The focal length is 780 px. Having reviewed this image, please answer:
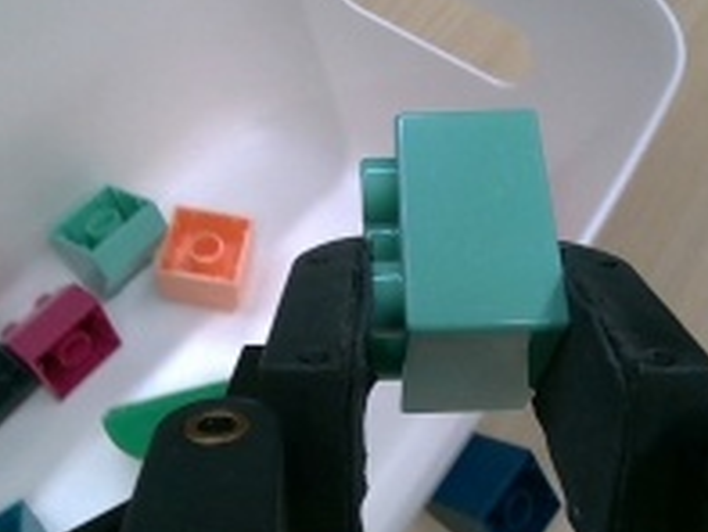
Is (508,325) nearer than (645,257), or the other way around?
(508,325)

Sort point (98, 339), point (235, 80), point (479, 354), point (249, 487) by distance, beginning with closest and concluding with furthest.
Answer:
point (249, 487) → point (479, 354) → point (98, 339) → point (235, 80)

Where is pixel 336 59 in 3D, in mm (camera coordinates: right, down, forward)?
(-7, -84, 320)

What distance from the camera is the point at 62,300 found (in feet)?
0.925

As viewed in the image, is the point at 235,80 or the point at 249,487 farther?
the point at 235,80

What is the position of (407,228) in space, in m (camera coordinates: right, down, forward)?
(0.006, -0.004, 0.086)

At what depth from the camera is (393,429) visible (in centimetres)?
29.1

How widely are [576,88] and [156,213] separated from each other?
16.1cm

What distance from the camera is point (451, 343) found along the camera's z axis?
8.3 cm

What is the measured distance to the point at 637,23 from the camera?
0.222 metres

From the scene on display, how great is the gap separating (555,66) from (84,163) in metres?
0.177

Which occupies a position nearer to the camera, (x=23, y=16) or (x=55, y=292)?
(x=23, y=16)

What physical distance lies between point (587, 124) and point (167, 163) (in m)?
0.177

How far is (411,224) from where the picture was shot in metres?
0.086

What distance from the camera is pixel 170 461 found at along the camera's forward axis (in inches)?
2.63

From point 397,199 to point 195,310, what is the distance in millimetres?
240

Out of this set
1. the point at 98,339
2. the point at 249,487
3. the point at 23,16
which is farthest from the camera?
the point at 98,339

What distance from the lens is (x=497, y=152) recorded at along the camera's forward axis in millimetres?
90

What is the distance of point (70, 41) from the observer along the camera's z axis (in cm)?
26.5

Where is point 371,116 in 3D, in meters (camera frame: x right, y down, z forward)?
(0.008, -0.063, 0.330)

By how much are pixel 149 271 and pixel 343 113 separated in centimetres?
10.6

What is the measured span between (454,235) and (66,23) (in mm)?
218

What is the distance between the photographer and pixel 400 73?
30.3 centimetres
